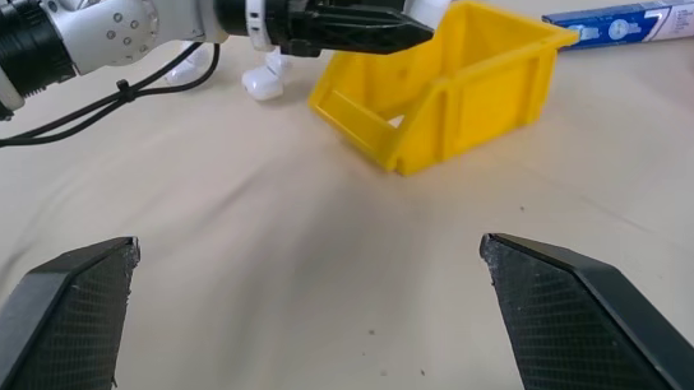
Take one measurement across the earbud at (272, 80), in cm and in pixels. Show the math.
Real span ≈ 3.4 cm
Edge pixels: (260, 66), (282, 91)
Span in pixels = sqrt((282 - 260)^2 + (91 - 66)^2) = 33 px
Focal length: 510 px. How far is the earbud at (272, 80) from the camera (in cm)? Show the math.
Depth = focal length * real span / span in pixels = 510 * 3.4 / 33 = 52.5 cm
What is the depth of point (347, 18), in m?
0.288
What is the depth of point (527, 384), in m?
0.086
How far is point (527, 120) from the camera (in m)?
0.420
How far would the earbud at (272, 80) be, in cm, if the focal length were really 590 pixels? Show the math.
Depth = focal length * real span / span in pixels = 590 * 3.4 / 33 = 60.8 cm
